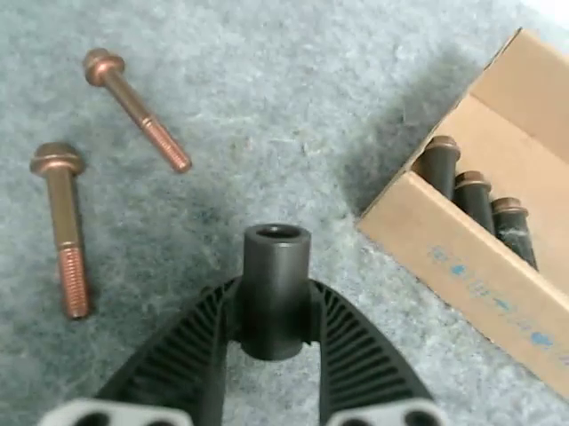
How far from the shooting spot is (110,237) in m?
0.167

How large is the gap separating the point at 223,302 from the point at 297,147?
0.117 metres

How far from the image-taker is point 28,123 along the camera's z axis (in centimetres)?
18.0

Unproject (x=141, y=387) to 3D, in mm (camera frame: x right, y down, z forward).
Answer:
(-31, 35, 80)

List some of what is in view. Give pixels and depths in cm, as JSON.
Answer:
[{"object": "dark sleeve", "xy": [276, 257], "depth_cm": 11.0}]

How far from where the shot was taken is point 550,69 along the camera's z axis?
227 mm

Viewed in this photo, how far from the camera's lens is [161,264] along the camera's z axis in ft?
0.548

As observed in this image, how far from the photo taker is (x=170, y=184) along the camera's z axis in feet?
0.602

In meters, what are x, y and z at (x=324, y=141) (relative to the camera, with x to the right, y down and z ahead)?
(0.016, -0.039, 0.217)

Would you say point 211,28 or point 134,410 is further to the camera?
point 211,28

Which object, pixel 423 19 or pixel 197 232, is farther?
pixel 423 19

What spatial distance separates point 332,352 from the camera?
9.5 cm

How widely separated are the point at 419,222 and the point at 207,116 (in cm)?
11.6

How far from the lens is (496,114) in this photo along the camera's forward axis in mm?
261

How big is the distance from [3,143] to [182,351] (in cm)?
14.3

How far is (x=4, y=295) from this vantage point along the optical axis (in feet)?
0.488

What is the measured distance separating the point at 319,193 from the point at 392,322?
0.070 meters

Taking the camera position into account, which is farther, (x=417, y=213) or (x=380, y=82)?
(x=380, y=82)
